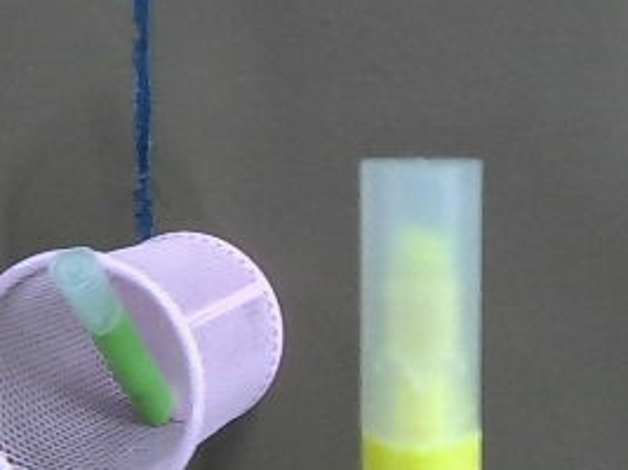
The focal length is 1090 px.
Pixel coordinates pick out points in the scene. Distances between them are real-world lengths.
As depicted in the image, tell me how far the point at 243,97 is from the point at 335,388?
0.409 ft

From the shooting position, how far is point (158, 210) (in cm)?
45.9

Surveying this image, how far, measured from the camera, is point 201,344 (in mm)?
367

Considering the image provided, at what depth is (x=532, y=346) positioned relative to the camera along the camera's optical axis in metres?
0.419

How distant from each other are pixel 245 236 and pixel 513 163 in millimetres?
114

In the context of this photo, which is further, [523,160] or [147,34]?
[147,34]

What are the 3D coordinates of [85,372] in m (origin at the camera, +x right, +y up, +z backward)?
(-0.093, -0.056, -0.445)

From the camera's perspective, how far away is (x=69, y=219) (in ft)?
1.547

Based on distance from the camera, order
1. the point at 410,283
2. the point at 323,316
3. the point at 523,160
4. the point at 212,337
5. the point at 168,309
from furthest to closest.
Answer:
the point at 323,316 > the point at 523,160 > the point at 212,337 > the point at 168,309 > the point at 410,283

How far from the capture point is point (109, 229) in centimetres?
46.6

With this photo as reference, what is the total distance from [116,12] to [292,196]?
0.109m

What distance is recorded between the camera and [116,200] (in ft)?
1.523

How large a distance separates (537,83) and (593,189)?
0.045 m

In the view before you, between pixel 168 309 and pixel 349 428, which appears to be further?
pixel 349 428

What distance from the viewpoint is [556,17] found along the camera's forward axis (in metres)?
0.405

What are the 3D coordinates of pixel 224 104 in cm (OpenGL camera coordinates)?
(-3.7, 5.4, -44.6)

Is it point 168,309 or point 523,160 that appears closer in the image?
point 168,309

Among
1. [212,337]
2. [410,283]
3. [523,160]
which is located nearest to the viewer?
[410,283]

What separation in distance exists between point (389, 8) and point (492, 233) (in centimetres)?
9.7

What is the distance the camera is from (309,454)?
44.9 centimetres

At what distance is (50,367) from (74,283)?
9.1cm

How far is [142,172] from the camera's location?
18.08 inches

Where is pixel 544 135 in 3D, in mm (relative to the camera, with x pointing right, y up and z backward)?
(87, 38, -410)
